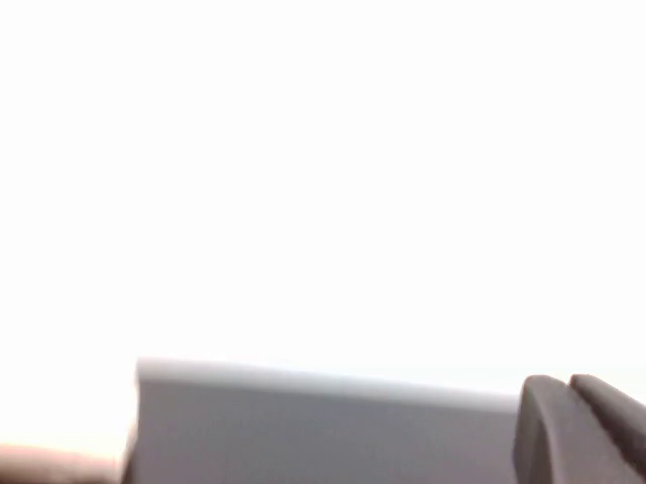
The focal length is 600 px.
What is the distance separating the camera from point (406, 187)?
56.4 centimetres

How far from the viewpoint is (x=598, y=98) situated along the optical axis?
0.54 m

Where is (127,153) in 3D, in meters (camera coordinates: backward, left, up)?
(-0.564, 0.173, 0.088)

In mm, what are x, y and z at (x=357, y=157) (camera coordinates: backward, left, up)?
(-559, -40, 84)

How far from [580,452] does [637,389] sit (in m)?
0.59

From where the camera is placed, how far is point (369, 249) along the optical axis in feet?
1.89

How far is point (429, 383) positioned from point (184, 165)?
1.050 ft

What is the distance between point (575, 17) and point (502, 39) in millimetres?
64

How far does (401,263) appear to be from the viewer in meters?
0.58

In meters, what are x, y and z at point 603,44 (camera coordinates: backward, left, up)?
(-0.529, -0.249, 0.177)

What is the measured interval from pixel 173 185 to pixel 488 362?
1.145 ft

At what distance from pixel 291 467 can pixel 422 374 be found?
0.19 metres

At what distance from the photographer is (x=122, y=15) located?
1.750 feet

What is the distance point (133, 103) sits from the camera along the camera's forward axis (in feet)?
1.81

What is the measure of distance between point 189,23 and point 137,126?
4.03 inches

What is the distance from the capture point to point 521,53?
532mm

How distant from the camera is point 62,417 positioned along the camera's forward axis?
0.42m

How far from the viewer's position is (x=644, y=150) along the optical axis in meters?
0.55
